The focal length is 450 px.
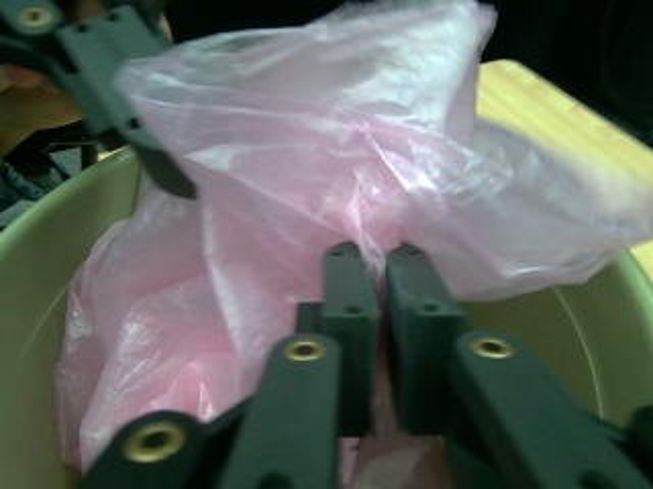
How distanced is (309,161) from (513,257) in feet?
0.189

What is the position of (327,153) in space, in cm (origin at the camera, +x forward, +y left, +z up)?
(12.1, 0.0, 2.5)

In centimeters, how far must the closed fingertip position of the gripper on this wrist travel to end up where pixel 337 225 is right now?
1.4

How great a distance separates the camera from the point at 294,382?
0.061 m

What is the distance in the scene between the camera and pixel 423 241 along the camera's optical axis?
0.109 m

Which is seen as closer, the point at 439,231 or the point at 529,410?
the point at 529,410

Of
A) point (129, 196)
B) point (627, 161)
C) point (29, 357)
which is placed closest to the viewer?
point (29, 357)

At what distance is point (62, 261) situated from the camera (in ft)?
0.571

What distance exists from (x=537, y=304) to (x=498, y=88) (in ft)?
1.662

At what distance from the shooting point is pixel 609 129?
1.727 ft

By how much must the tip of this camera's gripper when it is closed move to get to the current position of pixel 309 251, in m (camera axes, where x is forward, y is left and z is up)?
(0.004, 0.015, 0.005)

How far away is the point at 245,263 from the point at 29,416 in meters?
0.102

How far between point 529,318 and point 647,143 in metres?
1.789

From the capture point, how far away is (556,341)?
16.3cm

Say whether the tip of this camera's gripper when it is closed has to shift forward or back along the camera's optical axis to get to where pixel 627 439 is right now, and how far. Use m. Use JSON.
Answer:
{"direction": "back", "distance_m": 0.058}

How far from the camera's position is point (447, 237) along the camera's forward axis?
0.107m

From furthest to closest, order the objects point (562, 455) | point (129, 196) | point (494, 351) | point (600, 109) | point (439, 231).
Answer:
point (600, 109) → point (129, 196) → point (439, 231) → point (494, 351) → point (562, 455)

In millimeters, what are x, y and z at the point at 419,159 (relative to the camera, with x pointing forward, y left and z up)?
(115, -24, 22)

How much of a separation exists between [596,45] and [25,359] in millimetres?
1770

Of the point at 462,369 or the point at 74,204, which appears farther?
the point at 74,204

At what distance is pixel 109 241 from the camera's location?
179 millimetres

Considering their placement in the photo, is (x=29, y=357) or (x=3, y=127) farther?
(x=3, y=127)

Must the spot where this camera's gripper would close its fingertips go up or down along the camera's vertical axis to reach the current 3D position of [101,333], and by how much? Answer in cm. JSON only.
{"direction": "down", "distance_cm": 2.8}

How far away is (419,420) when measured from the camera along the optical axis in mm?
79

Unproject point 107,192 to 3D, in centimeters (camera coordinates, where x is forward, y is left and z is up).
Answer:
(18.2, 8.9, 2.1)

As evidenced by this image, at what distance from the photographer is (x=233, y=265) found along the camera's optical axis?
0.125 meters

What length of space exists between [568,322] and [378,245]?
0.309 feet
